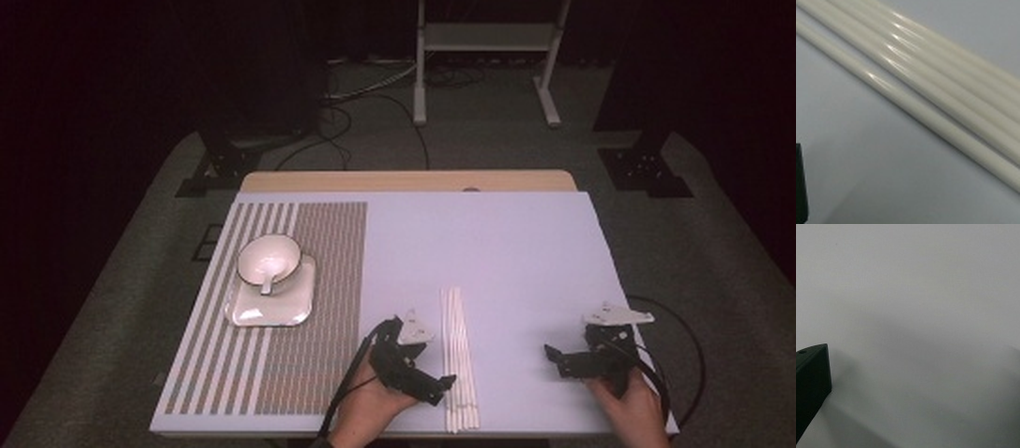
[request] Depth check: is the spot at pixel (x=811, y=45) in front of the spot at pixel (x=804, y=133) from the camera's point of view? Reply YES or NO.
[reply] NO
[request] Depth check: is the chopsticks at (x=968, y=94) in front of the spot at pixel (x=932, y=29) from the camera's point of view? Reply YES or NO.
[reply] YES
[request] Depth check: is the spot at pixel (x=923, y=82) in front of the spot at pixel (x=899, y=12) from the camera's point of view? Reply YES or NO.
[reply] YES
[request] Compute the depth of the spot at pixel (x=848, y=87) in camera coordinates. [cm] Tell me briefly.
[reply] Estimated at 13.7 cm.
